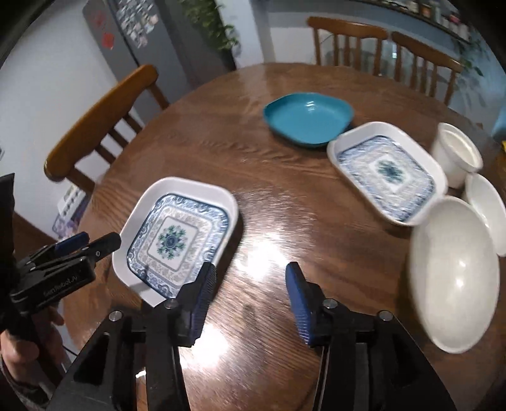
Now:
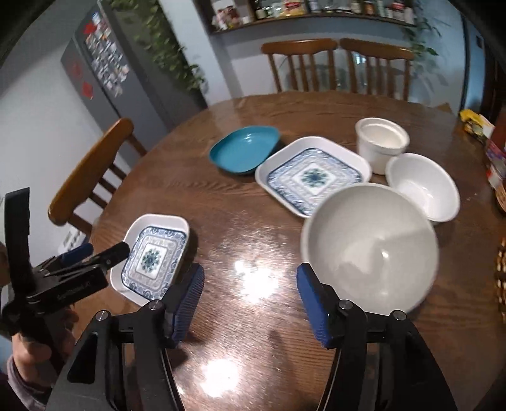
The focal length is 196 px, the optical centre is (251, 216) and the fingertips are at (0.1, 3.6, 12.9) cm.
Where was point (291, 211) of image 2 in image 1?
[373, 207]
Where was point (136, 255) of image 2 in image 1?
[150, 231]
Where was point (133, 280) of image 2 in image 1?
[143, 266]
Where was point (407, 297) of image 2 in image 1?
[466, 330]
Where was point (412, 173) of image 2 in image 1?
[478, 196]
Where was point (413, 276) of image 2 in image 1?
[477, 310]
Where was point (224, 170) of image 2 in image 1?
[281, 136]
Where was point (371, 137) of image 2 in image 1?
[454, 147]
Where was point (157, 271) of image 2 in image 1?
[180, 259]
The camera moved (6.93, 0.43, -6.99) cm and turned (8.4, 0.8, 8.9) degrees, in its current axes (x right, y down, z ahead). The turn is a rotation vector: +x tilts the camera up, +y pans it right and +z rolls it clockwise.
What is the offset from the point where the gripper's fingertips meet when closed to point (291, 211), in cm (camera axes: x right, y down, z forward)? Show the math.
Match in image 1: (373, 207)
Lens distortion: too large to triangulate
Depth by eye ~ 25.6 cm
Right of the camera = (x - centre x) * depth / focal length = (291 - 251) * 25.6 / 196 = 5.2 cm
Down from the camera = (y - centre y) * depth / focal length = (211 - 216) * 25.6 / 196 = -0.7 cm
Offset = (right, down, depth) - fingertips = (5.2, -0.7, 25.6) - (0.1, 3.6, 12.9) = (5.1, -4.3, 12.7) cm
Between the fingers? no
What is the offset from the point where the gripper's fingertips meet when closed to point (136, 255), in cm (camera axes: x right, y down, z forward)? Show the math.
Match in image 1: (150, 231)
Lens distortion: too large to triangulate
Depth by eye ~ 27.8 cm
Right of the camera ~ -18.8 cm
Down from the camera ~ 6.5 cm
Offset = (right, down, depth) - fingertips = (-18.8, 6.5, 27.8) - (0.1, 3.6, 12.9) = (-18.9, 2.9, 14.9) cm
Between the fingers? no
